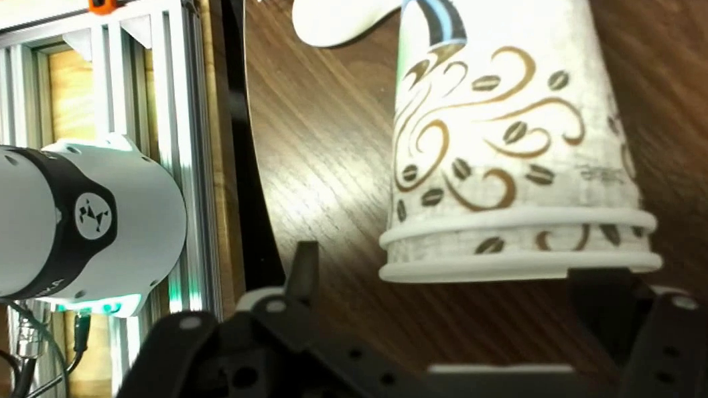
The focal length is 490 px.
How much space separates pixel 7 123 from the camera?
554 millimetres

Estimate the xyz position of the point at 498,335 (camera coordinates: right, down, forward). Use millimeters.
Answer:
(61, 58, 208)

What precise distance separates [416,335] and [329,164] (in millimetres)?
86

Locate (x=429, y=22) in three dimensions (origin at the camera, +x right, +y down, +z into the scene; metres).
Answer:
(0.024, -0.056, 0.156)

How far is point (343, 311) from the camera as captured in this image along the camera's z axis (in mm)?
223

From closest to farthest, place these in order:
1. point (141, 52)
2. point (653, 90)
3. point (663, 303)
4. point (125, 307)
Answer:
point (663, 303)
point (653, 90)
point (125, 307)
point (141, 52)

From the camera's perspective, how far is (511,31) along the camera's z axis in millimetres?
143

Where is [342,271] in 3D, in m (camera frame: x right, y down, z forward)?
(-0.005, 0.033, 0.224)

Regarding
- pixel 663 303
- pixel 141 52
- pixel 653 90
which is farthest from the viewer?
pixel 141 52

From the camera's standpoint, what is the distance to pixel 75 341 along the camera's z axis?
0.46 metres

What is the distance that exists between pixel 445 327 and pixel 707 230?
0.11 m

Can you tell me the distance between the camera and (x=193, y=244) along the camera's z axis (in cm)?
47.7

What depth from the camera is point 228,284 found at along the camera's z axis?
499 mm

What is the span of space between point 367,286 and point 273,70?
11.2 centimetres

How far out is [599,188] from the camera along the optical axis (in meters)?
0.13

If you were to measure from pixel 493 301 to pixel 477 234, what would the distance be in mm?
94

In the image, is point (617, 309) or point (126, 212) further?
point (126, 212)

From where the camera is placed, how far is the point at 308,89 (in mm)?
232

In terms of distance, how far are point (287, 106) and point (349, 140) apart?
0.115ft

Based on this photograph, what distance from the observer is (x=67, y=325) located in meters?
0.49

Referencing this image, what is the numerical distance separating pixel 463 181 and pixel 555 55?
0.155ft

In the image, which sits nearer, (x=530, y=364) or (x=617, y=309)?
(x=617, y=309)

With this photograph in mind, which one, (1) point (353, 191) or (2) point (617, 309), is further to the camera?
(1) point (353, 191)
